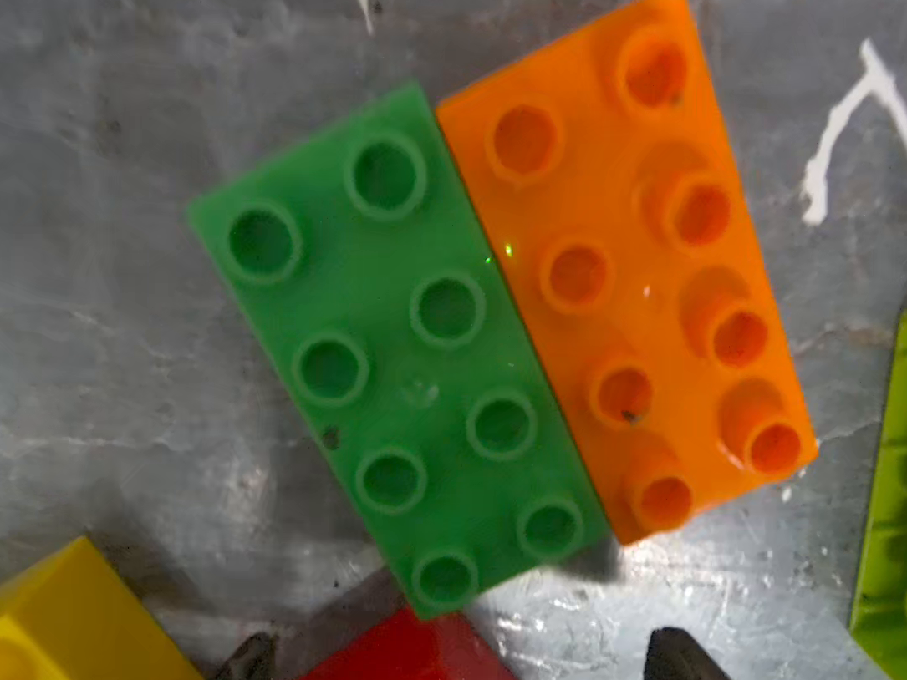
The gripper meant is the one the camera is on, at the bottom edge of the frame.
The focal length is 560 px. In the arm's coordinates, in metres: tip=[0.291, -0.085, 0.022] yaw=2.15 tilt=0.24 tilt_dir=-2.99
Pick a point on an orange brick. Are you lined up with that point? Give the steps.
Orange brick: at (589, 144)
Going straight down, the gripper lands at: (468, 670)
Error right in the picture ≈ 0.013 m
Error up in the picture ≈ 0.079 m
Picture right, in the arm's axes = (cos(yaw), sin(yaw)) = (cos(2.15), sin(2.15)) = (-0.547, 0.837)
Picture up, in the arm's axes = (-sin(yaw), cos(yaw)) = (-0.837, -0.547)
Move = error right × picture right + error up × picture up = 0.013 × (-0.547, 0.837) + 0.079 × (-0.837, -0.547) = (-0.073, -0.032) m
Target = tip + move = (0.291, -0.085) + (-0.073, -0.032) = (0.218, -0.117) m
Distance to move = √((-0.073)² + (-0.032)²) = 0.080 m
Lined up (within 0.02 m)? 0.080 ≥ 0.02, so no
